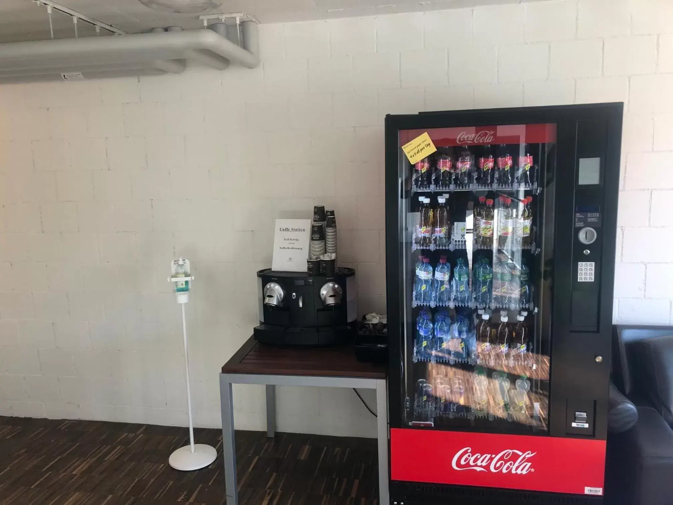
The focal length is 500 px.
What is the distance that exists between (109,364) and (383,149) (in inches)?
91.7

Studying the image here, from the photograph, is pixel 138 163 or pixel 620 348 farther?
pixel 138 163

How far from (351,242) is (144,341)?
5.11 feet

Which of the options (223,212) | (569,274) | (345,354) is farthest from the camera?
(223,212)

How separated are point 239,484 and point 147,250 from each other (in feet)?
5.06

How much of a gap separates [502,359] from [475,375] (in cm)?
15

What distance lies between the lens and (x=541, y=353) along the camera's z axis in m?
2.24

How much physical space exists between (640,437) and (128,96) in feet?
10.8

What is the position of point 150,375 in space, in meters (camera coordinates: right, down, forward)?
(-1.25, 0.83, 3.38)

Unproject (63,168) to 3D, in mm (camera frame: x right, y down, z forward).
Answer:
(-1783, -550, 3270)

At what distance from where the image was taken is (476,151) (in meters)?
2.30

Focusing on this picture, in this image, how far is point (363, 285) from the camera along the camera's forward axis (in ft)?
9.94

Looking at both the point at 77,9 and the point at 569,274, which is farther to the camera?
the point at 77,9

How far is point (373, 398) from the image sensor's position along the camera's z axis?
3121mm

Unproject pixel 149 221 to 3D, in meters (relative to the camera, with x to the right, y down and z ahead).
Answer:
(-1.20, -0.20, 3.21)

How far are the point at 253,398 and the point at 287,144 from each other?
1656mm

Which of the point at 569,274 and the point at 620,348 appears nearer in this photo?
the point at 569,274

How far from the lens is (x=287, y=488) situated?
274cm

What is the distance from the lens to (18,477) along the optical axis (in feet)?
9.50

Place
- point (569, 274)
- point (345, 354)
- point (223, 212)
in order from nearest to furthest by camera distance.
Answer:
point (569, 274)
point (345, 354)
point (223, 212)

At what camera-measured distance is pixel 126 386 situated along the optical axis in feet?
11.3

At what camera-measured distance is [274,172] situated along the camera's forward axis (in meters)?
3.04

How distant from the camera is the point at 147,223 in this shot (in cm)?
322
